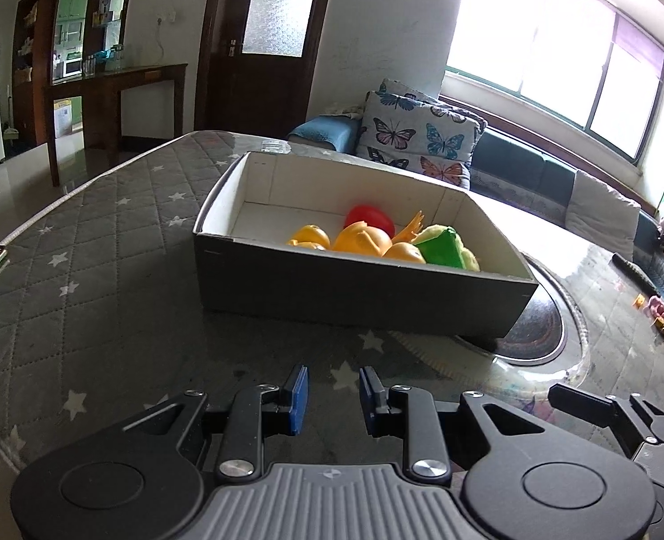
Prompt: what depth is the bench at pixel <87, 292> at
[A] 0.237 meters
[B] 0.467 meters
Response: [A]

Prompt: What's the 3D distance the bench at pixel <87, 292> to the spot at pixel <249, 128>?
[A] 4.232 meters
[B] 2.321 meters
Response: [B]

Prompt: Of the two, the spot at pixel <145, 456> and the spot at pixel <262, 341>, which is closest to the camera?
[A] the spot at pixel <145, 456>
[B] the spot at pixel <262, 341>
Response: [A]

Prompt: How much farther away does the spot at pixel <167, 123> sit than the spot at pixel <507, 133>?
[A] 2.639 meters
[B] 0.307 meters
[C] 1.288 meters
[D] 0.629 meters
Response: [B]

